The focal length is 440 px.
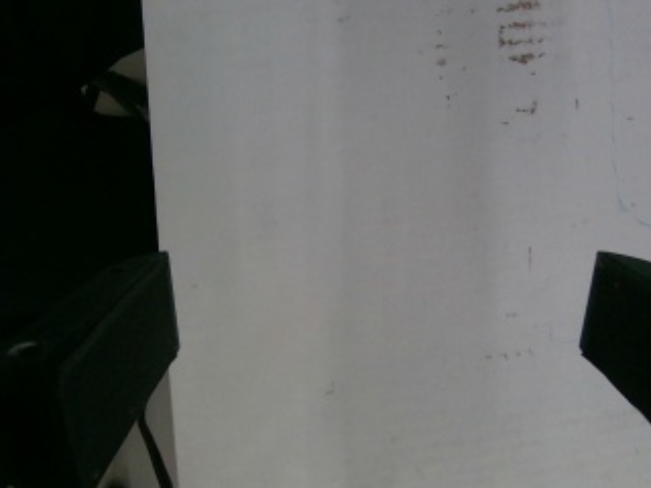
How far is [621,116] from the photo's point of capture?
28.8 cm

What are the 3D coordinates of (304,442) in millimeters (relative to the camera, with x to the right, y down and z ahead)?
(-14, 129, 288)

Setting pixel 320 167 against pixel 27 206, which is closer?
pixel 320 167

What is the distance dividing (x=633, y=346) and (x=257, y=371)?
236 mm

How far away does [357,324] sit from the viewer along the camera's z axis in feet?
0.94

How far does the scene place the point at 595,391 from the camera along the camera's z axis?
0.968 feet

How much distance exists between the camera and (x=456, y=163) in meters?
0.28

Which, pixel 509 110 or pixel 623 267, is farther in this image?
pixel 509 110

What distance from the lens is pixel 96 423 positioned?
6.7 cm

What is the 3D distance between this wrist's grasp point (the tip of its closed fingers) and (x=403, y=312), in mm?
183

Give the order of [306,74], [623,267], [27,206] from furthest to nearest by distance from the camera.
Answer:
[27,206] > [306,74] > [623,267]

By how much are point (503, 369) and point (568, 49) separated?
0.22 m

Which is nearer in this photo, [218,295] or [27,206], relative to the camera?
[218,295]

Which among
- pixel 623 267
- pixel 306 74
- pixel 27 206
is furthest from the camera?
pixel 27 206

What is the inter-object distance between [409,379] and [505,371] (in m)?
0.07

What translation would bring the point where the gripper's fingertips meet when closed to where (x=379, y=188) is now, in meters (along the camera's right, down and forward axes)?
(0.022, -0.042, 0.171)

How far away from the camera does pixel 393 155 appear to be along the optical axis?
0.28 m

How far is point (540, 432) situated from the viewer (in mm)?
294

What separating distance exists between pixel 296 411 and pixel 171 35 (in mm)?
249

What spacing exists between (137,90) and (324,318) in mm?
700

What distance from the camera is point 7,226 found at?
1.211 feet

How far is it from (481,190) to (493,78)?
0.07 meters

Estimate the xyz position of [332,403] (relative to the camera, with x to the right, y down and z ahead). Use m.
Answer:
(0.005, 0.104, 0.288)

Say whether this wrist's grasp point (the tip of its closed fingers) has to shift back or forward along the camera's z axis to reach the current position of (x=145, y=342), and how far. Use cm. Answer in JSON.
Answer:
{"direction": "back", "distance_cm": 2.9}

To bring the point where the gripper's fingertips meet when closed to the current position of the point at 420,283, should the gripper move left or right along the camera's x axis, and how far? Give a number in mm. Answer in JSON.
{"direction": "right", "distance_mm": 49}

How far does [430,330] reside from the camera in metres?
0.29

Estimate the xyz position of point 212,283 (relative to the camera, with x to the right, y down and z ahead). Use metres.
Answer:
(-0.071, 0.025, 0.281)
